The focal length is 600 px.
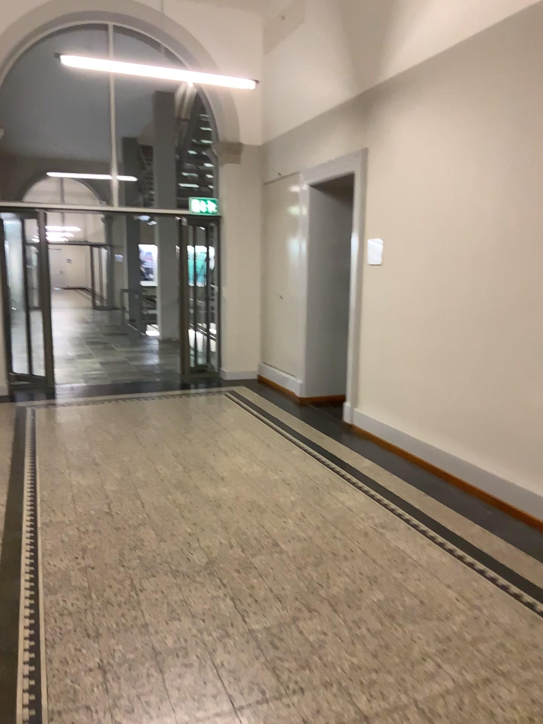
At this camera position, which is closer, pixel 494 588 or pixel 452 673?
pixel 452 673

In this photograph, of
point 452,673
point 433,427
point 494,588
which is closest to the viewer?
point 452,673

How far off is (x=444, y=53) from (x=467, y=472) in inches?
116

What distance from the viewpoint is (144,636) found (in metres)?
2.47

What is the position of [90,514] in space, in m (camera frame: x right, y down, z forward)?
(-1.09, 0.98, 3.66)

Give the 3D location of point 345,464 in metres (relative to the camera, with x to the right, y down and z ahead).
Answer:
(0.58, 0.85, 4.66)

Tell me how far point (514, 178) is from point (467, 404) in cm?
151

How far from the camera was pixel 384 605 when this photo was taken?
2.73 metres

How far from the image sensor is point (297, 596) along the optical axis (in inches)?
110

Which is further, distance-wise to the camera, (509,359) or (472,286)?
(472,286)

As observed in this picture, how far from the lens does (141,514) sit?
3.67 m

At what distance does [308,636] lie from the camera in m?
2.49

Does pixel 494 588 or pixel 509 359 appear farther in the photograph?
pixel 509 359

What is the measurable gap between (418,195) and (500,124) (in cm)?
91

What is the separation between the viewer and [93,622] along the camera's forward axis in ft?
8.41

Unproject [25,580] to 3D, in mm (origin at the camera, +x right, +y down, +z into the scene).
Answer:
(-1178, 1086, 2893)

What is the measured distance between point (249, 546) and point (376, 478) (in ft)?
4.57

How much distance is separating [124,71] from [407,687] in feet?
14.1

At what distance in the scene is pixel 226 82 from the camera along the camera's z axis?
4.85m

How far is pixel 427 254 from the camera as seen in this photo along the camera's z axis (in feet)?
14.8

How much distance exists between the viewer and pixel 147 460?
4.66 m

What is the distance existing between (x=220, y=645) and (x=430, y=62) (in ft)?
13.3

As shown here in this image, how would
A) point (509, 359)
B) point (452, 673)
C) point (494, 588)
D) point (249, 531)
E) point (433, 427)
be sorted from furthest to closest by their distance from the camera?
point (433, 427) > point (509, 359) > point (249, 531) > point (494, 588) > point (452, 673)
